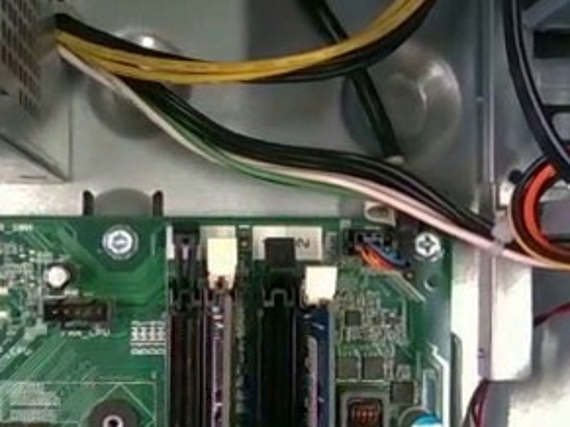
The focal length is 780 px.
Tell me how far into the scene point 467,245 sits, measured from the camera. Point 467,245 sits about 19.9cm away.
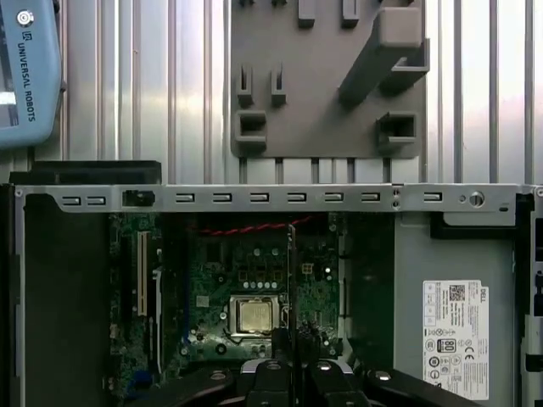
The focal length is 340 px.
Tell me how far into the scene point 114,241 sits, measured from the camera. Point 114,241 sits about 35.5cm away.
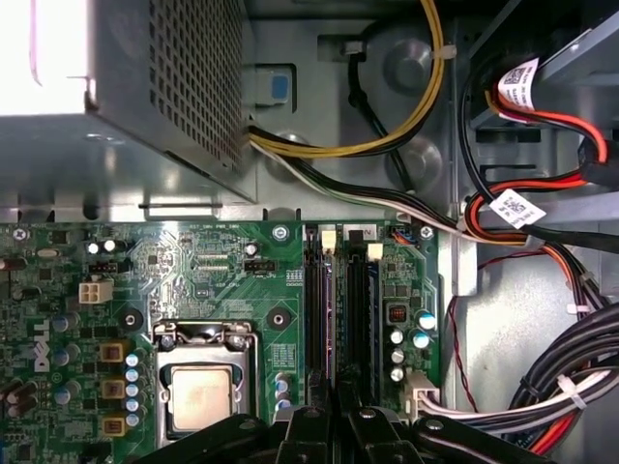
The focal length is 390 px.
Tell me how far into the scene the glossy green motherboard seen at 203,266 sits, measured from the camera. The glossy green motherboard seen at 203,266 sits about 19.2cm away.
